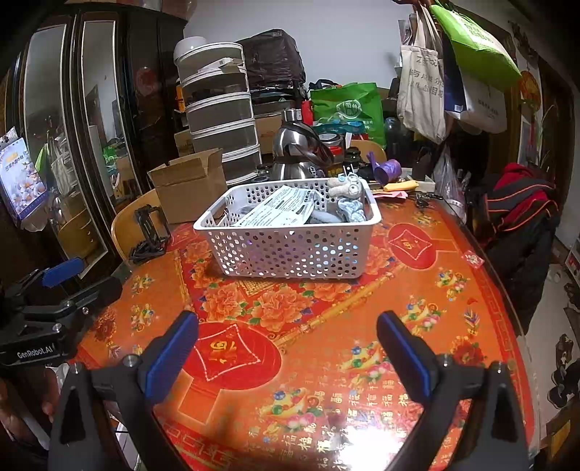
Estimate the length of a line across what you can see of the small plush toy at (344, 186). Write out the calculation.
Real size ≈ 6.4 cm
Opposite edges: (328, 186), (362, 186)
Size in the image = 362 − 328 = 34 px
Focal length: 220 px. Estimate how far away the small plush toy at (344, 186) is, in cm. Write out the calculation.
Distance from the camera = focal length × real size ÷ size in the image = 220 × 6.4 ÷ 34 = 41.4 cm
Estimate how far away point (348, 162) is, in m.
0.68
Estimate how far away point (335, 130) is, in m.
1.02
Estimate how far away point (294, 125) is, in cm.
49.8
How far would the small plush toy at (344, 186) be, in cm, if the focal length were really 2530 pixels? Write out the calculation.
Distance from the camera = focal length × real size ÷ size in the image = 2530 × 6.4 ÷ 34 = 476.2 cm
